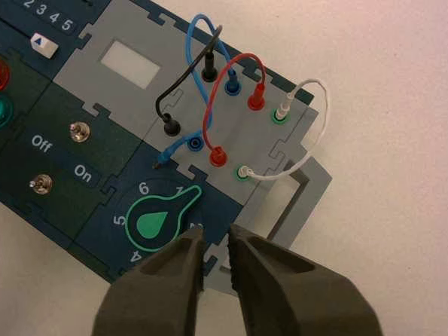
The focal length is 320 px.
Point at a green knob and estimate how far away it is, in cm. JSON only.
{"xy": [156, 221], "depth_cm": 23.5}
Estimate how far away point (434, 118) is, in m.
0.34
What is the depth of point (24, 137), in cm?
27.3
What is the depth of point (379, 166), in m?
0.34
